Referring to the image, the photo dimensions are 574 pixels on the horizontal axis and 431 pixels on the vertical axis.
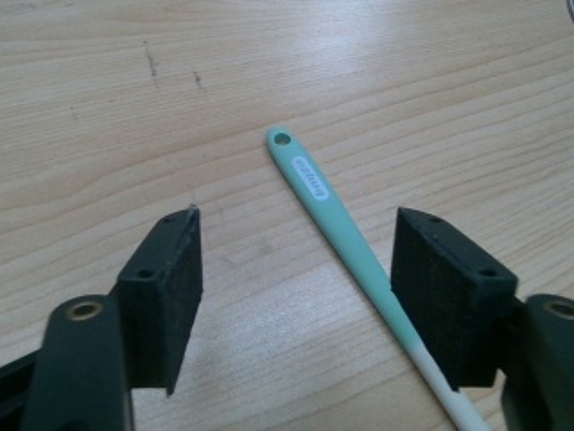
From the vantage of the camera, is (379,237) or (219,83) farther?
(219,83)

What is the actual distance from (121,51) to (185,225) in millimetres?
159

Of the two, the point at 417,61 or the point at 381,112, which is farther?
the point at 417,61

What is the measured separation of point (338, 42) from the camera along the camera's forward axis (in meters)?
0.23

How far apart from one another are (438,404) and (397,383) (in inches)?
0.59

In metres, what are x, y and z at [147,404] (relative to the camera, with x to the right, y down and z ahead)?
(-0.047, 0.063, 0.127)

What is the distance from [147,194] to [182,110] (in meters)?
0.05

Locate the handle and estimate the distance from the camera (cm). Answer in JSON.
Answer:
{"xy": [327, 202], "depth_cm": 16.4}

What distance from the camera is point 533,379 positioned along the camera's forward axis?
64 mm

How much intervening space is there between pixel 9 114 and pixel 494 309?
0.21m

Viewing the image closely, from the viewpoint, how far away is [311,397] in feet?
0.44

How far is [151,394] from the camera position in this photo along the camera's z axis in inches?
5.06

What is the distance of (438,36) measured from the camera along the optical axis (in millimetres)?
239

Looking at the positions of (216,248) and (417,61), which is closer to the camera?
(216,248)

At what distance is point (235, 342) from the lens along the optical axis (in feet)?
0.46

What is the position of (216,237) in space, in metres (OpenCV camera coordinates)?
(-0.029, 0.009, 0.159)

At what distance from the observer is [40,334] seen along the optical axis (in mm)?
133

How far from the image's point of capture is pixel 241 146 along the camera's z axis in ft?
0.60
